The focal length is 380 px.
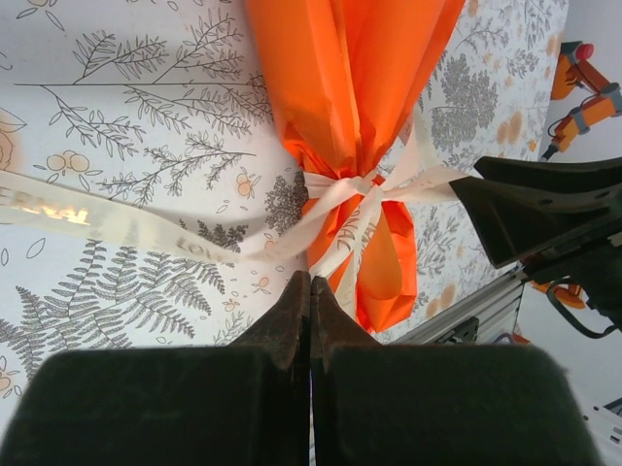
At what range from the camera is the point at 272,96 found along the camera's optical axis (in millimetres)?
234

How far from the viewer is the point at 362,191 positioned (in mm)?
264

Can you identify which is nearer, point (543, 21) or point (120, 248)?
point (120, 248)

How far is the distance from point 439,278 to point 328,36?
0.386m

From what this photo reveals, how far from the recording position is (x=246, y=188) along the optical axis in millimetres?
275

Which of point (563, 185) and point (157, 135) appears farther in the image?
point (563, 185)

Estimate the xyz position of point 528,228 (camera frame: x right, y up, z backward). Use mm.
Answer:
(154, 4, -264)

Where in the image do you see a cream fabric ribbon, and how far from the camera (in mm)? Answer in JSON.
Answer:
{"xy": [340, 190], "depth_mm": 262}

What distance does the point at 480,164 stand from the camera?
12.55 inches

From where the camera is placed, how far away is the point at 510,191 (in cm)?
26.6

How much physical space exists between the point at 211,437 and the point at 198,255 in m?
0.243

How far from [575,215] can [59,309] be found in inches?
12.26

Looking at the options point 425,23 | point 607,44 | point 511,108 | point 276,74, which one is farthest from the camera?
point 607,44

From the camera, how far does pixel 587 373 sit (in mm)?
709

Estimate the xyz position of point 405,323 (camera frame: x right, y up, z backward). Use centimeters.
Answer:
(12.4, -11.4, -48.0)

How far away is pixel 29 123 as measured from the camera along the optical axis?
0.183 metres

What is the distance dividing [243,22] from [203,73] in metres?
0.044

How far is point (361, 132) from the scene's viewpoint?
260mm
